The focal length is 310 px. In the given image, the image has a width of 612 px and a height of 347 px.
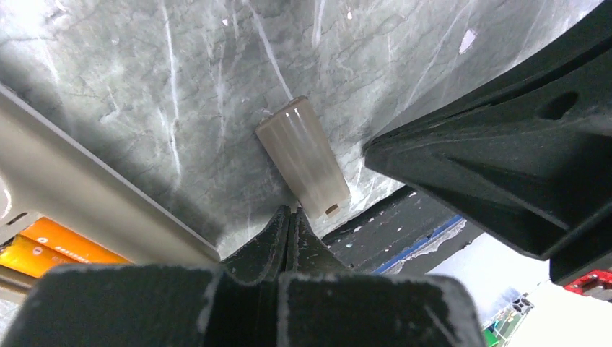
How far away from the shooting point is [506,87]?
10.3cm

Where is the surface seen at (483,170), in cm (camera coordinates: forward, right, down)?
(11.5, 6.6, -0.2)

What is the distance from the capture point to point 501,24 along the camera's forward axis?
0.149 m

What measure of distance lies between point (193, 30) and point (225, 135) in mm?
37

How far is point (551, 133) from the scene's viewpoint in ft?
0.296

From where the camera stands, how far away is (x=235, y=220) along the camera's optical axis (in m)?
0.141

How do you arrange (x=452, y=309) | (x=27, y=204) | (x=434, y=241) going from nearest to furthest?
(x=452, y=309), (x=27, y=204), (x=434, y=241)

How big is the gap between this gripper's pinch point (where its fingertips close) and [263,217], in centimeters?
1.4

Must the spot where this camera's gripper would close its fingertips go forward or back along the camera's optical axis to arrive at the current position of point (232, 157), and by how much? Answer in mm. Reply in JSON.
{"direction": "back", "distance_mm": 28}

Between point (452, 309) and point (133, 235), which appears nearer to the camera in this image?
point (452, 309)

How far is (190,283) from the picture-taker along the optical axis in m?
0.033

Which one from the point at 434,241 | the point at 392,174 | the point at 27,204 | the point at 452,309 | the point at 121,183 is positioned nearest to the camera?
the point at 452,309

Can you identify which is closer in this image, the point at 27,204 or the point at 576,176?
the point at 27,204

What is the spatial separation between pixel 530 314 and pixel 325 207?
71.2cm

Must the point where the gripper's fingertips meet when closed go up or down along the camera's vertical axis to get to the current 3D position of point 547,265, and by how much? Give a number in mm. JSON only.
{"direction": "down", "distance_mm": 141}

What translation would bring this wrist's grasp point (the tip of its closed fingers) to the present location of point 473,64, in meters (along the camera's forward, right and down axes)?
(0.006, 0.090, -0.073)

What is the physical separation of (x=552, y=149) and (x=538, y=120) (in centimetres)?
1.8

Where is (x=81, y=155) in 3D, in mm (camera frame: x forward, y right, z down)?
(86, -63, -6)

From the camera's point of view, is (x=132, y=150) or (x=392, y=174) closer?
(x=132, y=150)

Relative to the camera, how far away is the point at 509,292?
519 millimetres

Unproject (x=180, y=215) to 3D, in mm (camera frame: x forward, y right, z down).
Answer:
(125, -50, 16)

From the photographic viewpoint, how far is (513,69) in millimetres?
107

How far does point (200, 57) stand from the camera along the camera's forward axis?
0.096 meters

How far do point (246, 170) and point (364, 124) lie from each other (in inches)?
2.29

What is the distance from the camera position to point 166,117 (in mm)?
101

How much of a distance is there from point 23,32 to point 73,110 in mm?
21
